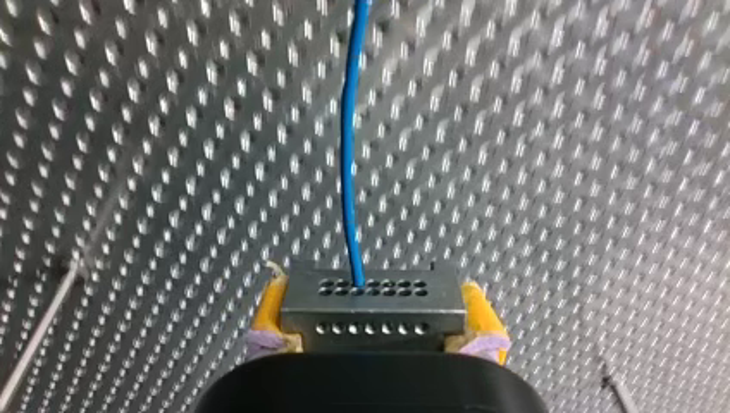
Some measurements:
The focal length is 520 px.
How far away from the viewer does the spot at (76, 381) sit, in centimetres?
40.3cm.

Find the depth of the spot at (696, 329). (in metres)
0.389m.

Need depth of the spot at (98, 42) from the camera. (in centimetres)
23.4cm.

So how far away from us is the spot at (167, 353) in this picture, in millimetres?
385mm.

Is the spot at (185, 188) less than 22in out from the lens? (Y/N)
Y.

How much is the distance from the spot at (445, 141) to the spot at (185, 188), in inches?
5.7in.

